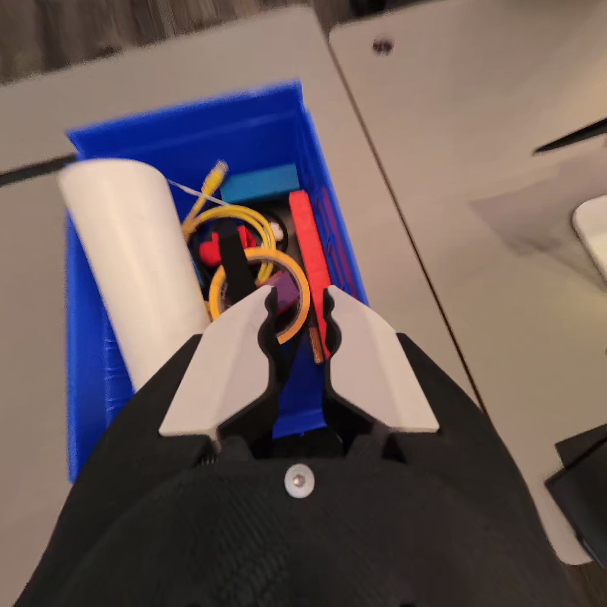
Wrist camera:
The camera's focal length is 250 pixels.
Q: Which is closest to the camera between point (377, 22) and point (141, 434)?
A: point (141, 434)
Q: In terms of distance from the camera, does point (329, 55) exceed point (303, 446)? (yes/no)
A: yes
Q: How much depth separates point (6, 441) from point (588, 11) in inches? No need to be exact.
A: 5
Q: How far away does point (562, 333) sit from the point where this was shot in inches? No need to be exact.
A: 12
